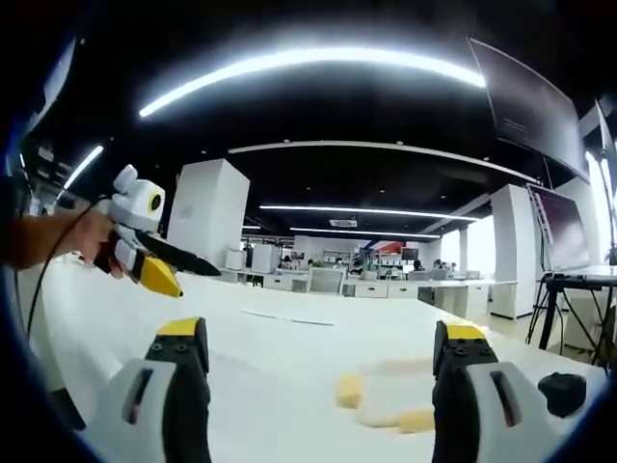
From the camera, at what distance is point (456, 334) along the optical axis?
78 mm

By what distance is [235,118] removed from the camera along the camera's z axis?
228.3 centimetres

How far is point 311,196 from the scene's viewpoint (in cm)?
468.5

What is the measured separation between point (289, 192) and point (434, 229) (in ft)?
13.099

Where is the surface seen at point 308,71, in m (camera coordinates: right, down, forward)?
(-0.117, -1.670, 1.594)

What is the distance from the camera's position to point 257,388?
7.56 inches

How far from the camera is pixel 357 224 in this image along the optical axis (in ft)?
18.007

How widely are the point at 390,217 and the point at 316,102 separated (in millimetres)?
3708

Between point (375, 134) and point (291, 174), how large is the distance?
1.831 meters

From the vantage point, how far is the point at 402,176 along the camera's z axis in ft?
11.301

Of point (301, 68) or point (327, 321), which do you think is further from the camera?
point (301, 68)

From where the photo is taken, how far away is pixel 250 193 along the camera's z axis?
4690 mm

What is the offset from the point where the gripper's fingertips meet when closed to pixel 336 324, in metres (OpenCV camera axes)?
(0.036, 0.202, 0.411)

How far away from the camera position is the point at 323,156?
124.27 inches

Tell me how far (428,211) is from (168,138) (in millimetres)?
6046

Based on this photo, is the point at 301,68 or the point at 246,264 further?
the point at 246,264

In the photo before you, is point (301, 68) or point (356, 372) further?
point (301, 68)

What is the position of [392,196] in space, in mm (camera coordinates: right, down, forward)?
(1617, -849, 4289)

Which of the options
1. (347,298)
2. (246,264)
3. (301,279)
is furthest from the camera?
(246,264)

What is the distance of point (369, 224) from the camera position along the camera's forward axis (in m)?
5.424

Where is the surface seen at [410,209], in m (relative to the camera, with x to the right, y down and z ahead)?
(2.329, -0.637, 4.895)

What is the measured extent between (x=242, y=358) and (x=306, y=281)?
2.314m

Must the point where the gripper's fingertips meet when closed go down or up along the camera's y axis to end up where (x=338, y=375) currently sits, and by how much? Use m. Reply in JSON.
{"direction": "down", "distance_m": 0.155}

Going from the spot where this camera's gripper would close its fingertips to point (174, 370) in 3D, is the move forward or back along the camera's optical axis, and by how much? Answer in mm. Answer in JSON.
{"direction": "back", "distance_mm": 81}

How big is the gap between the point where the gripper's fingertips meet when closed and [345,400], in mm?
152

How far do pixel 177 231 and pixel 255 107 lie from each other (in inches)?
95.65

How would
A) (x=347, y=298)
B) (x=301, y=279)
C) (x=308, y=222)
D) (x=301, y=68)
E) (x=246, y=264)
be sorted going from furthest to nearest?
(x=308, y=222)
(x=246, y=264)
(x=301, y=279)
(x=301, y=68)
(x=347, y=298)
